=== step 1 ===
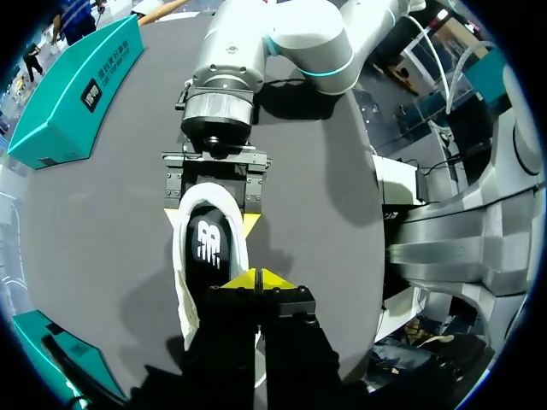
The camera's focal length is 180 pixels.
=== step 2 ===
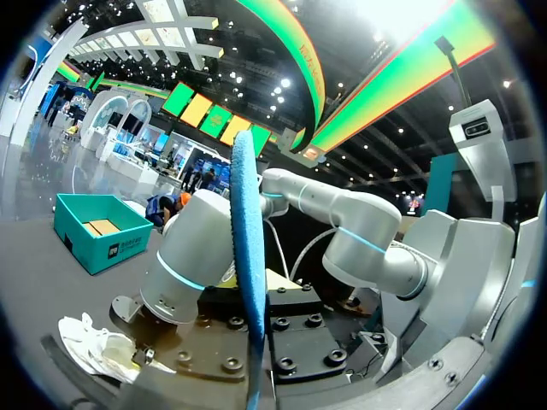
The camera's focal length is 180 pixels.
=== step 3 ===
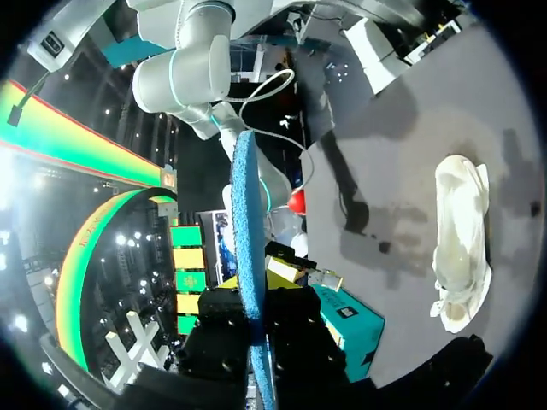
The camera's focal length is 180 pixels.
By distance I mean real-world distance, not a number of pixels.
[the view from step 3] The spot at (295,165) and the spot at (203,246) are 553.9 cm apart.
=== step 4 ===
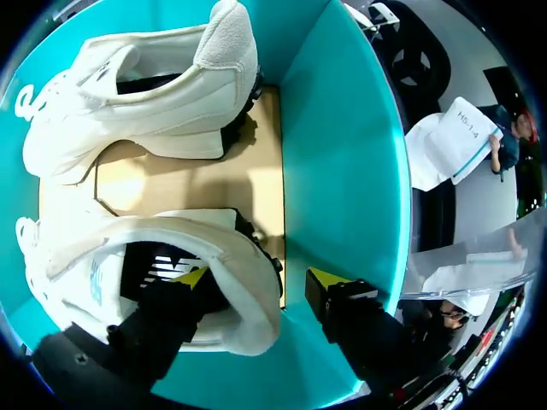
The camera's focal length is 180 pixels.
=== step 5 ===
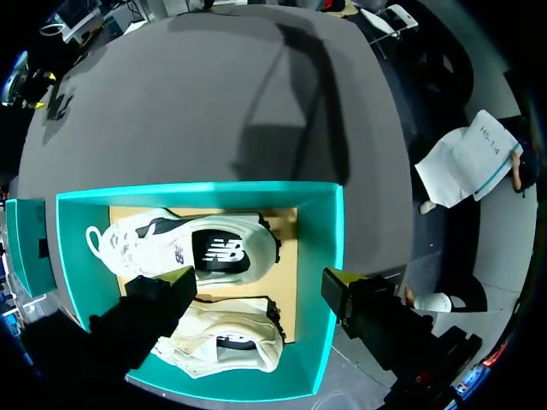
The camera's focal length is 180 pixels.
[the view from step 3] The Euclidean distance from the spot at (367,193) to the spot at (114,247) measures 603.5 cm.
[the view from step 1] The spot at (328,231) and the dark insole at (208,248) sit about 19.8 cm from each other.
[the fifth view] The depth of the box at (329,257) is 16.2 cm.
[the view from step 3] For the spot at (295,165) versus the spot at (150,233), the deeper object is the spot at (150,233).
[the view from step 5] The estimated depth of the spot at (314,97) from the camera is 30.1 cm.
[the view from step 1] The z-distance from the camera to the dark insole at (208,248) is 21.2 cm.
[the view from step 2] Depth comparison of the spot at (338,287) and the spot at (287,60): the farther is the spot at (287,60).
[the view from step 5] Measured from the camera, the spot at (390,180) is 31.0 cm away.
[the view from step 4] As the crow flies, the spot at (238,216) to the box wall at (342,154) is 10.5 cm.
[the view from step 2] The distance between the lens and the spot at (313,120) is 543.6 cm.
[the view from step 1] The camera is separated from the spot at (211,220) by 21.8 cm.
